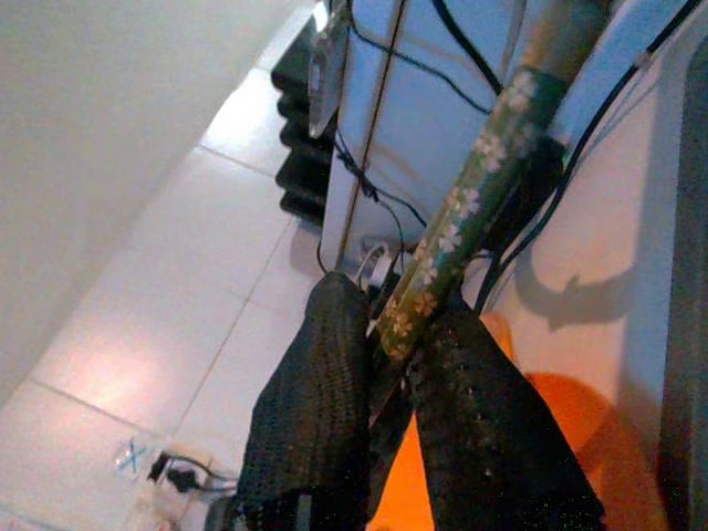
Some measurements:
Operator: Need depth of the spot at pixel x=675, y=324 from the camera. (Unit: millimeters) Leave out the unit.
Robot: 191
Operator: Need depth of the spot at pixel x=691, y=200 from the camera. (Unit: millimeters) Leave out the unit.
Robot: 215
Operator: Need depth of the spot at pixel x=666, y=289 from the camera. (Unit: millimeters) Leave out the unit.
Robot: 207
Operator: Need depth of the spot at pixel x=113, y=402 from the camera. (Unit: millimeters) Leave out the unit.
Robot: 806
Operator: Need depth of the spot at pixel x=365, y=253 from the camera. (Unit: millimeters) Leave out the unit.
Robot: 798
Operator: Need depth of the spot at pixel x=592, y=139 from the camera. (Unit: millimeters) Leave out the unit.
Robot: 370
